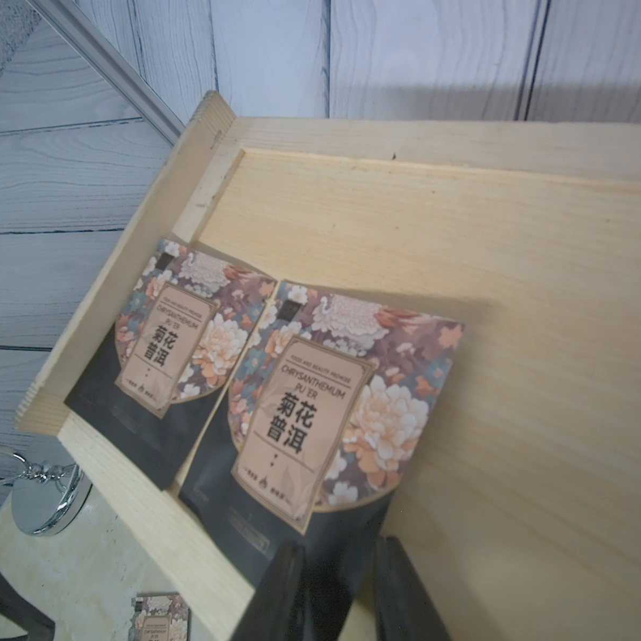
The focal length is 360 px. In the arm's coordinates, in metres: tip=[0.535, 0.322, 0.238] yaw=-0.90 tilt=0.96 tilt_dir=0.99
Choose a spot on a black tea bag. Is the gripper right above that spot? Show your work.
Black tea bag: pixel (312, 410)
Spot straight below the gripper: (344, 546)
Gap right in the picture ≈ -0.010 m
Gap up in the picture ≈ 0.034 m
Picture right, in the arm's axes = (cos(yaw), sin(yaw)) = (cos(-0.90), sin(-0.90)) = (0.622, -0.783)
Picture up, in the arm's axes = (-sin(yaw), cos(yaw)) = (0.783, 0.622)
Move = gap right × picture right + gap up × picture up = -0.010 × (0.622, -0.783) + 0.034 × (0.783, 0.622) = (0.020, 0.029) m
Target = tip + move = (0.535, 0.322) + (0.020, 0.029) = (0.555, 0.351) m
Length of the move = √(0.020² + 0.029²) = 0.035 m
Lined up (within 0.02 m)? 0.035 ≥ 0.02, so no
